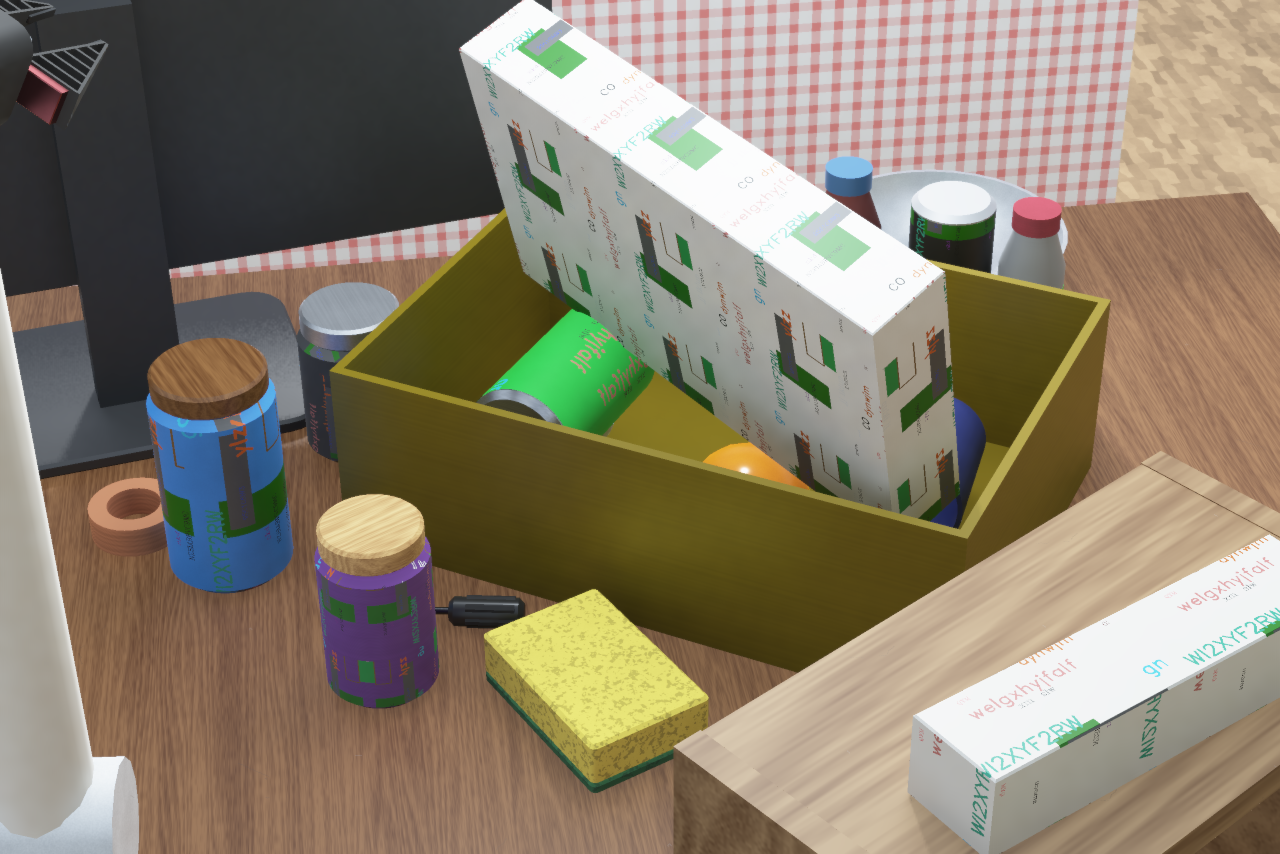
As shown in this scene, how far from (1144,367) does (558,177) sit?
466mm

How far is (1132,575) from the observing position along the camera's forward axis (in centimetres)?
95.0

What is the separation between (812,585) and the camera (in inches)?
49.65

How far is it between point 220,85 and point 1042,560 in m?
0.69

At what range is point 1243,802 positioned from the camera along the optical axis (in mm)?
849

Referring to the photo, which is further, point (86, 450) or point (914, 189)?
point (914, 189)

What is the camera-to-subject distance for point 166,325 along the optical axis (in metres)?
1.49

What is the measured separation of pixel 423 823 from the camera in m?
1.20

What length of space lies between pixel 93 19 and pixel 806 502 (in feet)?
1.67

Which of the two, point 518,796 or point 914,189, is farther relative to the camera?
point 914,189

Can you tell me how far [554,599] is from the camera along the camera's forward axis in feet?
4.44

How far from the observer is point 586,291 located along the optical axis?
1.38 m

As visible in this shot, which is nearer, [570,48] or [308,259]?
[570,48]

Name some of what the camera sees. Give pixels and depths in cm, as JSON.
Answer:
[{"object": "jar", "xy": [219, 465], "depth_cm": 130.6}, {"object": "sponge", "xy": [594, 689], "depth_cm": 123.8}]

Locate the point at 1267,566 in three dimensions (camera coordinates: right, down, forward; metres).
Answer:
(0.238, 0.053, 0.893)

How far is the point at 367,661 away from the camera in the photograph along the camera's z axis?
1.25 meters

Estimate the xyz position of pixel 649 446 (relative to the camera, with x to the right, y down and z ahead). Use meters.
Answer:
(0.006, 0.012, 1.478)

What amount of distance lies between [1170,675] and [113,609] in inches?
27.89
